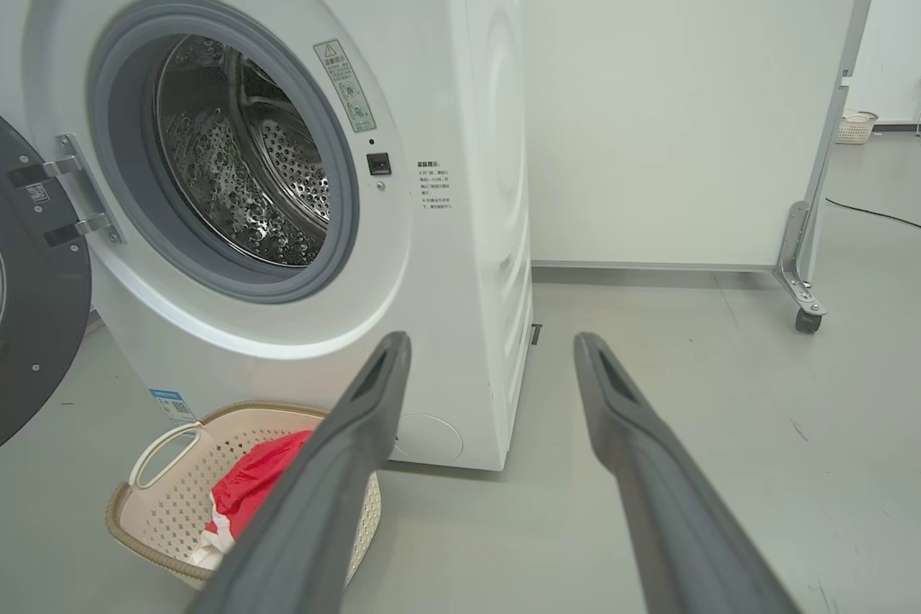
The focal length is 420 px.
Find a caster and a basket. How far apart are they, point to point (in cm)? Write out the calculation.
Caster: pixel (807, 321), depth ≈ 85.0 cm
Basket: pixel (159, 510), depth ≈ 53.3 cm
Difference across the image ≈ 113.9 cm
Depth difference = 85.0 - 53.3 = 31.7 cm
Distance = sqrt(difference across the image^2 + depth difference^2) = sqrt(113.9^2 + 31.7^2) = 118.2 cm
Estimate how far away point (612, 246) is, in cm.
102.6
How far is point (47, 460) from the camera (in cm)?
78.1
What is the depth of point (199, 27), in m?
0.387
